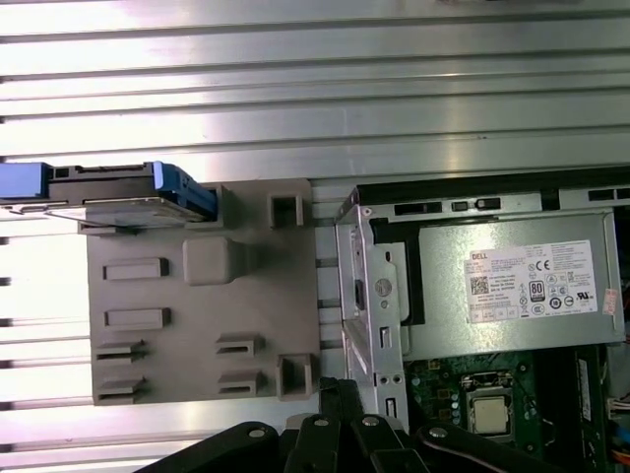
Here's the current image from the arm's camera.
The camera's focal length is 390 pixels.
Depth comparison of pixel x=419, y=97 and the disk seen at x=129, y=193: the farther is pixel x=419, y=97.
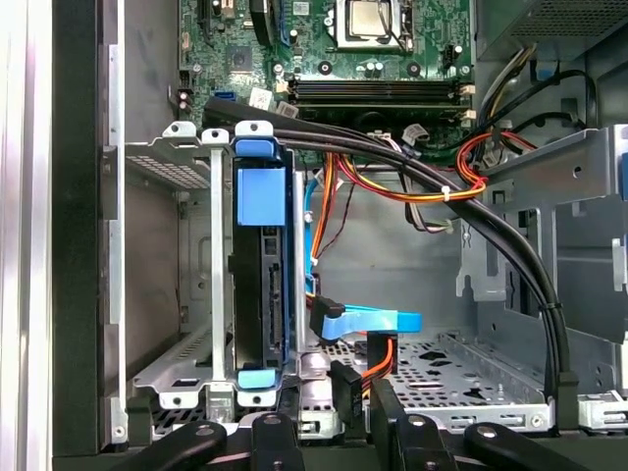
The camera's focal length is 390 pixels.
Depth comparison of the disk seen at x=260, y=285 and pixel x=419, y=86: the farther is pixel x=419, y=86.
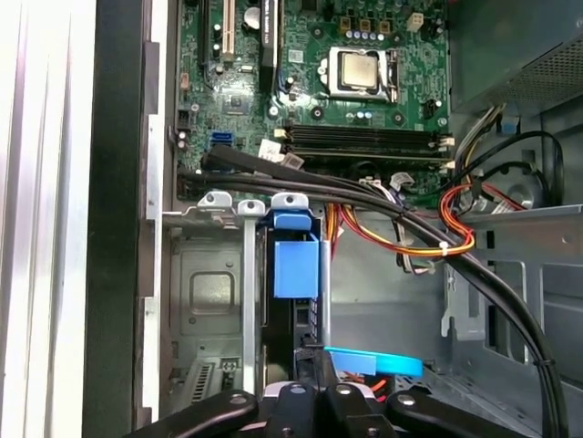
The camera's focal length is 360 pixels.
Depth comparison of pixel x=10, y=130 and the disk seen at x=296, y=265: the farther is pixel x=10, y=130.
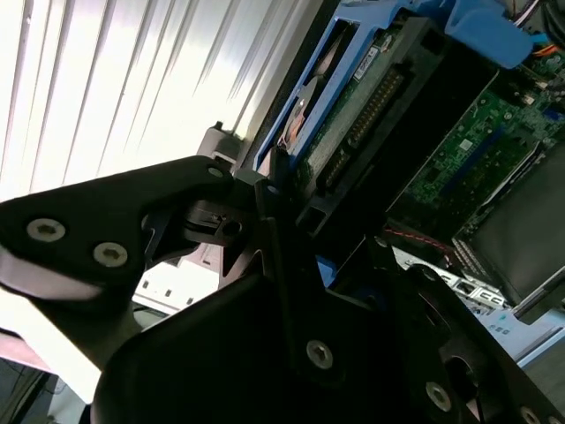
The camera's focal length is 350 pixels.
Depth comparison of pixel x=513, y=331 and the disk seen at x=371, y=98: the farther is pixel x=513, y=331.
